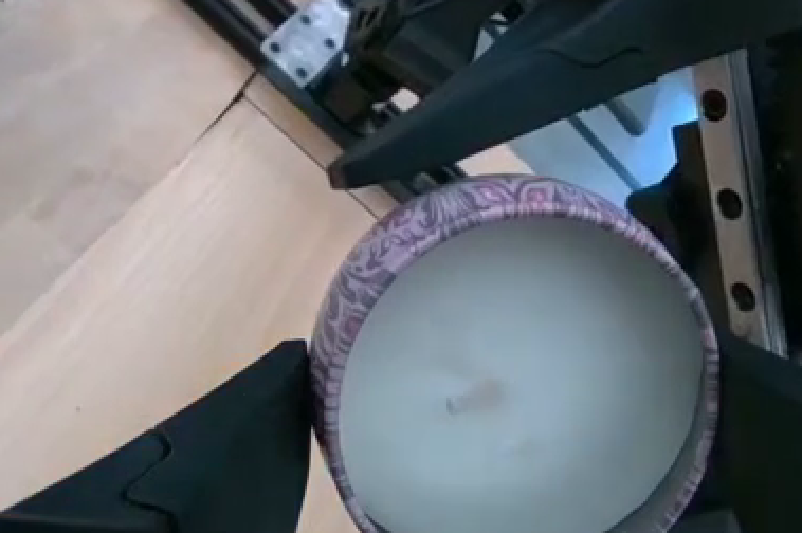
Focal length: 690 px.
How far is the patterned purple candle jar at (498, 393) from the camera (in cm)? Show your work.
Physical size ≈ 5.6 cm
Edges: (326, 451), (709, 323)
Apparent size = √((709 − 326)² + (451 − 323)²) = 404 px
Depth = focal length × physical size / apparent size = 690 × 5.6 / 404 = 9.6 cm
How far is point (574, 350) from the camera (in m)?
0.099
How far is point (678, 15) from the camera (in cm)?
10.9
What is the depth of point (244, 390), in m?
0.085
